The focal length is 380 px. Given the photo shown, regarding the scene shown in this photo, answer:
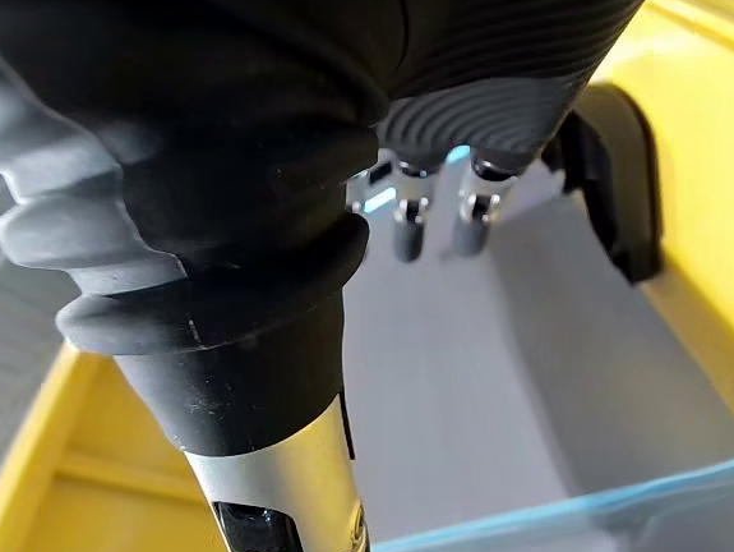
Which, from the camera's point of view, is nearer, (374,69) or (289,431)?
(374,69)

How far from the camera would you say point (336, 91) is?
0.204 ft

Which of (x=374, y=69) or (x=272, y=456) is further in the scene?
(x=272, y=456)

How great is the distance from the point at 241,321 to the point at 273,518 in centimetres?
6.0

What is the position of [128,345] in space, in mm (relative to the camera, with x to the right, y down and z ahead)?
(-40, 12, 63)

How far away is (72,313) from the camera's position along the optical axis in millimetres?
65

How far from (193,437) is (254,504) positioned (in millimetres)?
25

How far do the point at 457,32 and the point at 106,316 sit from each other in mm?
75

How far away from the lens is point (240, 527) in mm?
92

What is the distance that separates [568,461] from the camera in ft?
1.65

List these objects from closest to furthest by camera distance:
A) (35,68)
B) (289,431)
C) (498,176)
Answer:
(35,68) → (289,431) → (498,176)

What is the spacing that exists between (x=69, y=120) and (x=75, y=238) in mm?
17

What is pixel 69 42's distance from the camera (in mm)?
40

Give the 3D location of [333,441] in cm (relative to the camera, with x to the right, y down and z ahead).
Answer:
(-0.9, 4.4, 9.9)

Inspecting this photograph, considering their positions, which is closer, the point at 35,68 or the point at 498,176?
the point at 35,68

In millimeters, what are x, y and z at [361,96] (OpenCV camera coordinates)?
(-1, -30, 66)

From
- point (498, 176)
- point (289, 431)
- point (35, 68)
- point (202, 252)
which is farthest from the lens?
point (498, 176)

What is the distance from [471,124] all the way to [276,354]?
2.82 inches

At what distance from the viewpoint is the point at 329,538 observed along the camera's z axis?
0.10m

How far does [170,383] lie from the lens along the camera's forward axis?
7.3cm

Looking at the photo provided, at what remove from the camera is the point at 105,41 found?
1.64 inches

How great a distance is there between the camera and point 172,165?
54 mm
